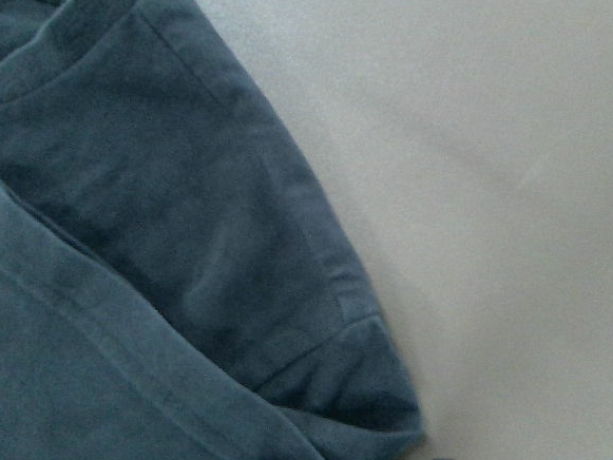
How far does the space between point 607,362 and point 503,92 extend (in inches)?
3.52

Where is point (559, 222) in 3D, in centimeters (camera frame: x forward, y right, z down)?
(15.1, 7.9, -0.2)

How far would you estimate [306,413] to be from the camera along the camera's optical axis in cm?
14.9

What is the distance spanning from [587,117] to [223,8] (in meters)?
0.126

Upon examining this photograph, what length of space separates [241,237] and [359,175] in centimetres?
4.3

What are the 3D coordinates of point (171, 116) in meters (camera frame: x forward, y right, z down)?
(0.165, -0.046, -0.039)

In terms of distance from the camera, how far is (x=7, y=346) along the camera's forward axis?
161mm

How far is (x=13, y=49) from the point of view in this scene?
0.166 meters

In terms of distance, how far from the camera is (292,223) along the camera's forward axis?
0.157 meters

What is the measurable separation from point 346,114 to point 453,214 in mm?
48

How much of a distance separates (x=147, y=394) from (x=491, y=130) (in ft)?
0.452

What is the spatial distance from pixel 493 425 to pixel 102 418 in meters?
0.122

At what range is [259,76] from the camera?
16.5 cm

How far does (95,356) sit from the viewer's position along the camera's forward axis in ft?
0.519

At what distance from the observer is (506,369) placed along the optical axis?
150mm

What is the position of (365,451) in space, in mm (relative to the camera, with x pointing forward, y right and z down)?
(146, 18, 66)

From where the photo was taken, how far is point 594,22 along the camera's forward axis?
0.504 feet

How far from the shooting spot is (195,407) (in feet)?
0.503
